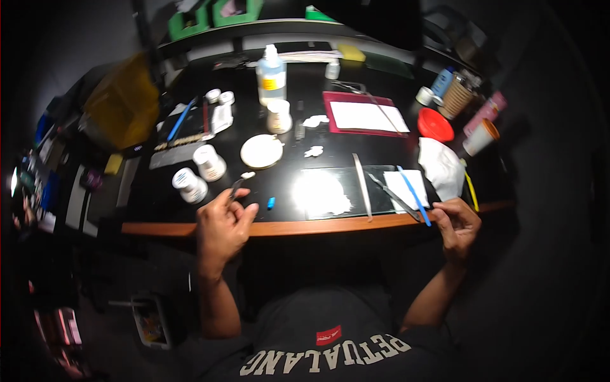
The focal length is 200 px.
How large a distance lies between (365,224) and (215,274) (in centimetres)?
26.4

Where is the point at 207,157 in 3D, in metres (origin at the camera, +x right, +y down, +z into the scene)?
(-0.171, -0.069, 0.306)

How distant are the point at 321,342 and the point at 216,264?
220 millimetres

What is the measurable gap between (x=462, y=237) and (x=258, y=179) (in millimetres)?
378

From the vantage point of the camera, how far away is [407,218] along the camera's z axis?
0.347 m

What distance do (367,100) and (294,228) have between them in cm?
38.7

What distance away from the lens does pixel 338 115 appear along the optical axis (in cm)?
43.0

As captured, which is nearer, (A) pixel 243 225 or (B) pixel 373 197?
(A) pixel 243 225

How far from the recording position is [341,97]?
1.502 ft

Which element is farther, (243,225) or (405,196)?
(405,196)

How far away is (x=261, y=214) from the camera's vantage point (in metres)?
0.337

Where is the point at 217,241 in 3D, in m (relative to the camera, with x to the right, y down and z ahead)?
(-0.125, 0.062, 0.252)

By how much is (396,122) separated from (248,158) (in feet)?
1.211

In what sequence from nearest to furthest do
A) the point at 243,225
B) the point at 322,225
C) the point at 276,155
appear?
1. the point at 243,225
2. the point at 322,225
3. the point at 276,155

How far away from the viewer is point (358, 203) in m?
0.349

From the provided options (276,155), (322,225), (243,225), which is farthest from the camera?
(276,155)

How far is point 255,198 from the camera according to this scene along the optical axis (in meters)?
0.350

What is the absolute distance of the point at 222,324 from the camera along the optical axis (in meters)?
0.281

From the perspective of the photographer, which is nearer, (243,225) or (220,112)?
(243,225)

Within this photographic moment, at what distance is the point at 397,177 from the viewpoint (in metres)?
0.381

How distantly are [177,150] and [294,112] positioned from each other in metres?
0.292

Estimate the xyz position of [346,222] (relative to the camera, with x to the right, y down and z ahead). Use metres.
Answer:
(0.072, 0.044, 0.334)

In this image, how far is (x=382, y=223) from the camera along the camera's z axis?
13.44 inches
